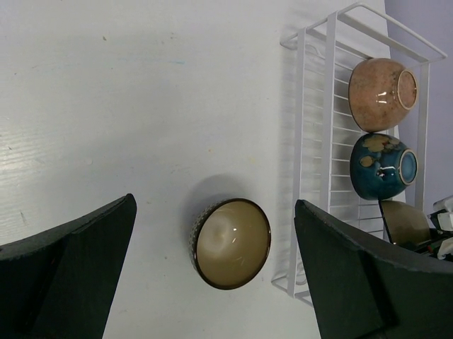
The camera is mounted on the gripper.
[INFO] estimated width of the blue-patterned bowl near (383, 165): 11.1 cm
[INFO] estimated depth of the blue-patterned bowl near (383, 165): 43.9 cm
[INFO] camera-to-rack near (328, 132) distance: 35.6 cm
